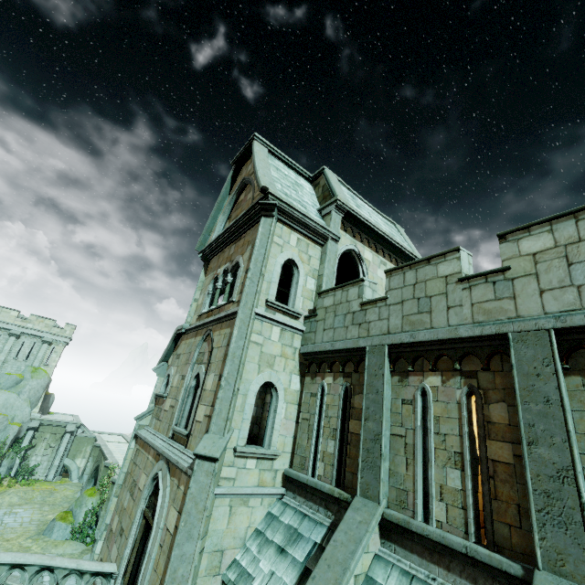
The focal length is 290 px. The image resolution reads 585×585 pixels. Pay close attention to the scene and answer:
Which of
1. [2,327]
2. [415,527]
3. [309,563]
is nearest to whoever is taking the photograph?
[415,527]

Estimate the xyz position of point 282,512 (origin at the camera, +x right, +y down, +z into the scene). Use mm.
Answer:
(-258, 5901, 7852)

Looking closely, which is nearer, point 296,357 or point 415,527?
point 415,527

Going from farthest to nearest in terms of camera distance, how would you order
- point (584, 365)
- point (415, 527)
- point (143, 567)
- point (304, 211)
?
point (304, 211) > point (143, 567) > point (415, 527) > point (584, 365)

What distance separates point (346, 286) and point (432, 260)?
281 centimetres

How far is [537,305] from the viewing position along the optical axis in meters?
5.13

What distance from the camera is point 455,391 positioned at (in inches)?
231

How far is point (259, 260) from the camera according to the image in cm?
977

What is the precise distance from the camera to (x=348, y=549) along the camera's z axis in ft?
18.0

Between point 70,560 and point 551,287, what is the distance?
1343 cm

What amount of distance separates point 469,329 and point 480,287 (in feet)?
3.02

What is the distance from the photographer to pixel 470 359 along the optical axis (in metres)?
5.87

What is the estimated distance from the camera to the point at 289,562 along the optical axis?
21.4 feet

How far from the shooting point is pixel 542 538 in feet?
13.4

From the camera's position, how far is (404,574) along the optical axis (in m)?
5.23

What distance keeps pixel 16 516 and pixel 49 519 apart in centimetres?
242

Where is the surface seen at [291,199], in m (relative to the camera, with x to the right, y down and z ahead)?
(-0.05, -3.66, 11.54)

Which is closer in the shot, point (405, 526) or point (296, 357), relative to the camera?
point (405, 526)

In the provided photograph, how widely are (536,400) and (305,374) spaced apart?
20.2ft

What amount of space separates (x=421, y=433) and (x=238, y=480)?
16.3 feet

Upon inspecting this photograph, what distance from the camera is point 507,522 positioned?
4594mm

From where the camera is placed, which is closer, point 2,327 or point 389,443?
point 389,443

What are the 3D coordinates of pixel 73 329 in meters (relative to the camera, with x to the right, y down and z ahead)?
(-27.88, 4.71, 37.25)
